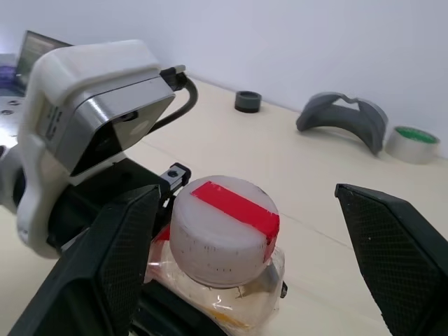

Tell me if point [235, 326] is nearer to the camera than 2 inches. No
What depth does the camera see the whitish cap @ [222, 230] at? 3.5 inches
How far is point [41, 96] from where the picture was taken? 3.5 inches
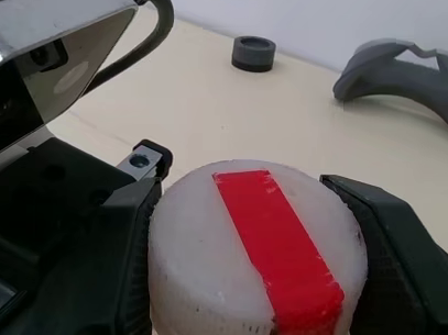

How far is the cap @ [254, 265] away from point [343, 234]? 0.7 inches
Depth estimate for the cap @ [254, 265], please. 2.7 inches
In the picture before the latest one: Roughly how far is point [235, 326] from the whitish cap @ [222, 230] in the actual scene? 1.7 inches
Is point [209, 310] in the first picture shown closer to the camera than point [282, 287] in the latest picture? No
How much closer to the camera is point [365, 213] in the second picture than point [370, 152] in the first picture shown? 17.8 inches
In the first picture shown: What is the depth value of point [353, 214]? 3.6 inches
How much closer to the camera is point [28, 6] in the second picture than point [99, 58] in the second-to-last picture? 1.0 inches
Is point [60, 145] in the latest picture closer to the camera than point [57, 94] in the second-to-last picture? No
